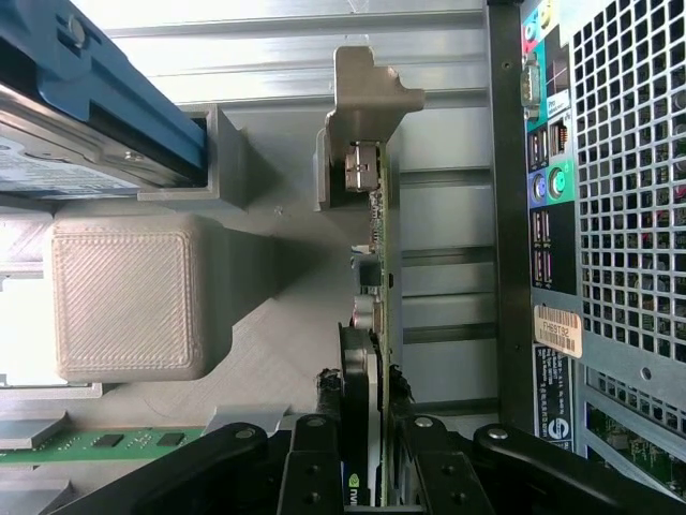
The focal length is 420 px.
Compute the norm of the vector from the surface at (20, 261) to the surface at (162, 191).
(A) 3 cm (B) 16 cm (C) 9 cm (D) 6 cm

(C)

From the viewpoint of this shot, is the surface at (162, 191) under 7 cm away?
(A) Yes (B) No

(B)

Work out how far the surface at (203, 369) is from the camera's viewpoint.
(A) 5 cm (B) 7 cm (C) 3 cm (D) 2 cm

(B)

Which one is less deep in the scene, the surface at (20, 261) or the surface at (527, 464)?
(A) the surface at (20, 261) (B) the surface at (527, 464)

(B)

